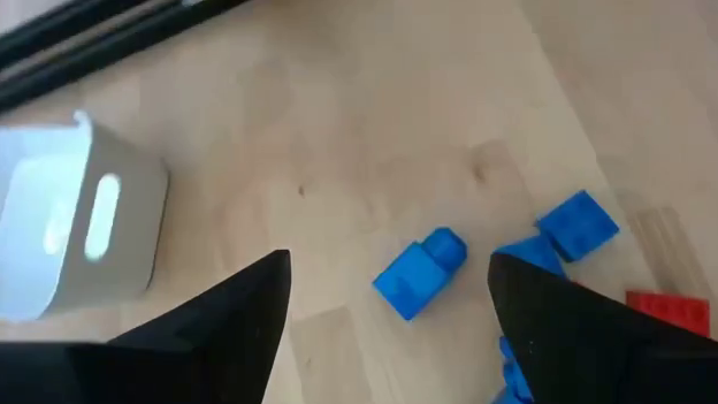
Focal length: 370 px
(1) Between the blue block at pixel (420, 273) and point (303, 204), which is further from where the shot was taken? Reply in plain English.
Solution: My answer is point (303, 204).
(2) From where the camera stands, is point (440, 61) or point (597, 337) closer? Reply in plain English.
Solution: Point (597, 337), by the look of it.
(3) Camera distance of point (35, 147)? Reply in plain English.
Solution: I'd say 33.6 centimetres.
